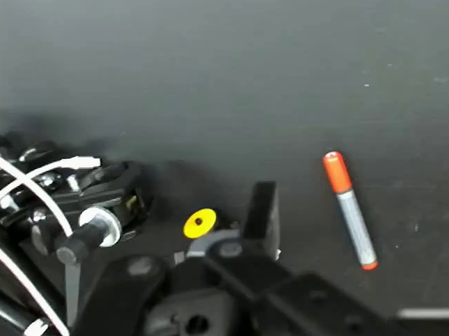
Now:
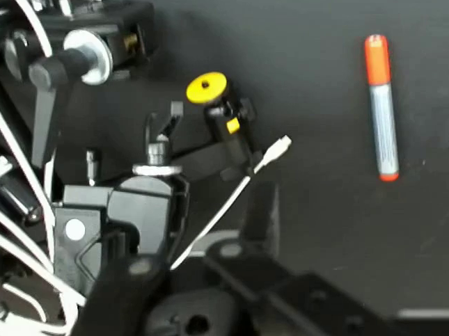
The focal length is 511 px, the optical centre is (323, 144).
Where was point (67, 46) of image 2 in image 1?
[81, 222]
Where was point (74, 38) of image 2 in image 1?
[86, 215]
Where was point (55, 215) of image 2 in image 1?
out of view
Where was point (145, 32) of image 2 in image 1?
[141, 189]
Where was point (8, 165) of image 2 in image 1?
[44, 326]
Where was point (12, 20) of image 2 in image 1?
[30, 200]
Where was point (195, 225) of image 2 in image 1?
out of view
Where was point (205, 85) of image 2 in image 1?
[198, 221]
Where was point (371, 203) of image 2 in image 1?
[360, 289]
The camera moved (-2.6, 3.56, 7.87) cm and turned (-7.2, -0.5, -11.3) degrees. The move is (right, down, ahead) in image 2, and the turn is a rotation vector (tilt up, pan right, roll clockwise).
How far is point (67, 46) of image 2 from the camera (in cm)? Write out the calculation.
In image 1: (81, 222)
Lens distortion: small
Corrected for the turn = (81, 222) rotated by (7.2, 0.5, 11.3) degrees = (83, 110)
Shift in y = 110 − 46 = 64 px
Pixels from centre = 110 − 144 = -34 px
Depth = (focal length × move down − pixels from centre × move ahead) / shift = (511 × 3.56 − (-34) × 7.87) / 64 = (1819.16 − (-267.58)) / 64 = 2086.74 / 64 = 32.6 cm
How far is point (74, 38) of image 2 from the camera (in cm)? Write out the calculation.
In image 1: (86, 215)
Lens distortion: small
Corrected for the turn = (86, 215) rotated by (7.2, 0.5, 11.3) degrees = (89, 104)
Shift in y = 104 − 38 = 66 px
Pixels from centre = 104 − 144 = -40 px
Depth = (focal length × move down − pixels from centre × move ahead) / shift = (511 × 3.56 − (-40) × 7.87) / 66 = (1819.16 − (-314.8)) / 66 = 2133.96 / 66 = 32.3 cm
